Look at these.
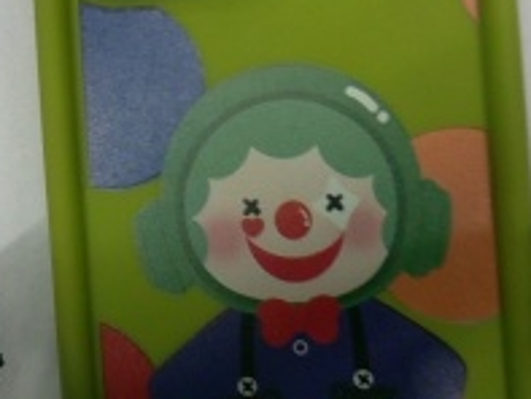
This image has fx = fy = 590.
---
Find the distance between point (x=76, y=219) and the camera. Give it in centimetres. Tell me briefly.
Depth: 10.0cm.
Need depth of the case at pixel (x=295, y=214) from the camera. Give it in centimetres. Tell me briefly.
Maybe 10.0cm.
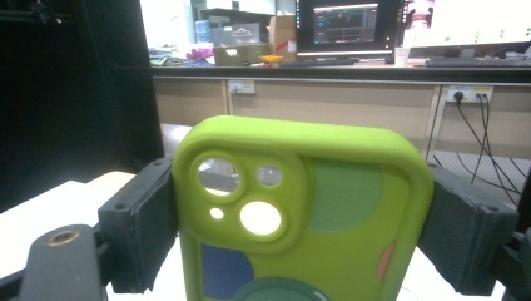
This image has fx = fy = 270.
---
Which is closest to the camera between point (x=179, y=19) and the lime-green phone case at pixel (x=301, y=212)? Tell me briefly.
The lime-green phone case at pixel (x=301, y=212), I think.
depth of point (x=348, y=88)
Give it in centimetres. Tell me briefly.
148.0cm.
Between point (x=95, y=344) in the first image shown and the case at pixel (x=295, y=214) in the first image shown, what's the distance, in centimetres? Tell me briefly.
Around 4.2cm.
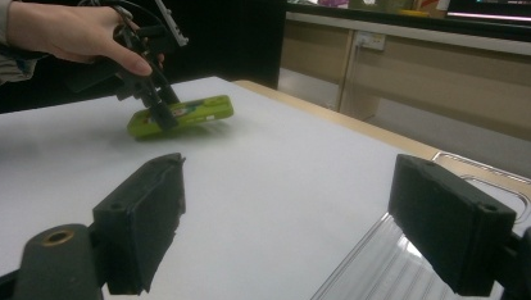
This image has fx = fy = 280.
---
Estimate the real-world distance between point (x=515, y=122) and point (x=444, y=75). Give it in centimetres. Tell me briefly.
37.2cm
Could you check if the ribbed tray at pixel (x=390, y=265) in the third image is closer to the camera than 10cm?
No
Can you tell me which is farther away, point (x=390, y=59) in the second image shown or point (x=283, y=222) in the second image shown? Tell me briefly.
Point (x=390, y=59) in the second image shown is farther.
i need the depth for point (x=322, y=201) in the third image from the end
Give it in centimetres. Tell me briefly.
The camera is 10.0cm from point (x=322, y=201) in the third image from the end.
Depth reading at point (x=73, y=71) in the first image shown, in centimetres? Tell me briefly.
10.0cm, roughly.
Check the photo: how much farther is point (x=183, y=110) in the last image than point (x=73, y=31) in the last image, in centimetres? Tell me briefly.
10.4cm behind.
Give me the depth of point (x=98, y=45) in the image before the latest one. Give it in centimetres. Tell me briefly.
It's roughly 129.4cm from the lens.
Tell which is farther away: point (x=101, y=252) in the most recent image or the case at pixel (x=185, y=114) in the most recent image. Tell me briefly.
The case at pixel (x=185, y=114) in the most recent image is the more distant one.
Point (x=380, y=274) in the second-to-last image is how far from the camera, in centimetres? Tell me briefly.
The camera is 8.8cm from point (x=380, y=274) in the second-to-last image.
